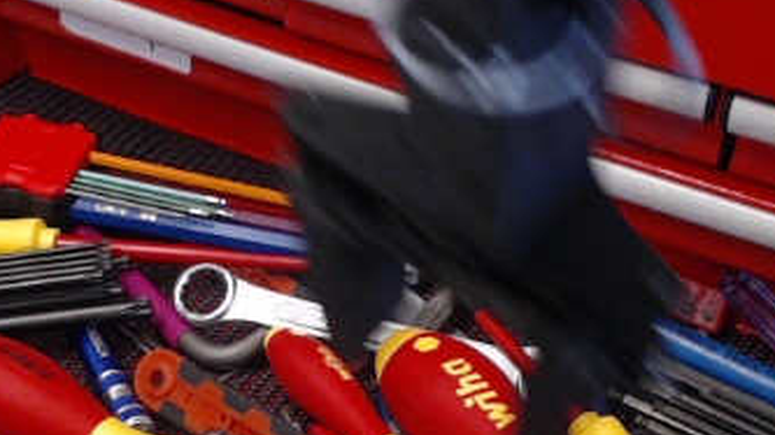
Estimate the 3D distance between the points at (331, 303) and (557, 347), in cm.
6.4
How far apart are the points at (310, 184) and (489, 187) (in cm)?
5.8
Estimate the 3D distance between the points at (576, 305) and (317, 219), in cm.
6.2
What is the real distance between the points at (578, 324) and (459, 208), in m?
0.036
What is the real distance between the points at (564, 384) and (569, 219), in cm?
3.5
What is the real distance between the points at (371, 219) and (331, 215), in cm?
0.9
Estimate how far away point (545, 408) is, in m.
0.312
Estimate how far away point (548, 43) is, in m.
0.253
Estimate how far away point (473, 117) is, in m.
0.255
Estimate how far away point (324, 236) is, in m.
0.317
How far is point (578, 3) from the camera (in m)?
0.236
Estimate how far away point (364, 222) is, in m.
0.322
